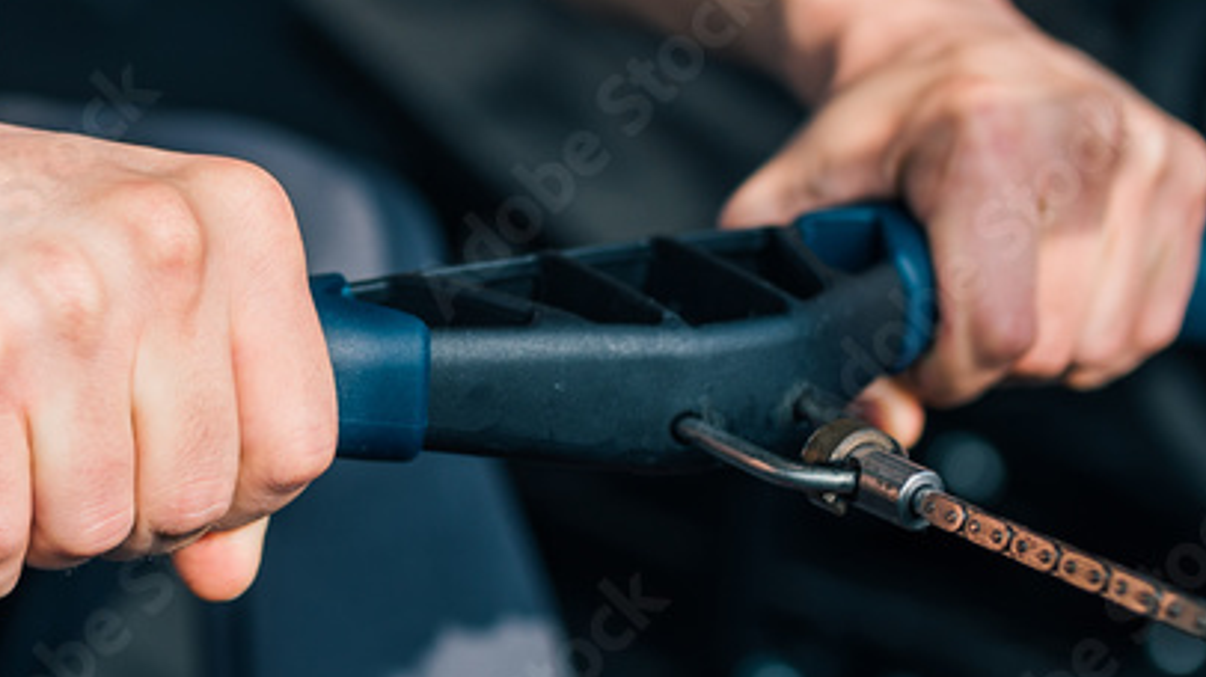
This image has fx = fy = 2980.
Relative to the camera, the rowing machine handle sits at a depth of 0.653 meters.
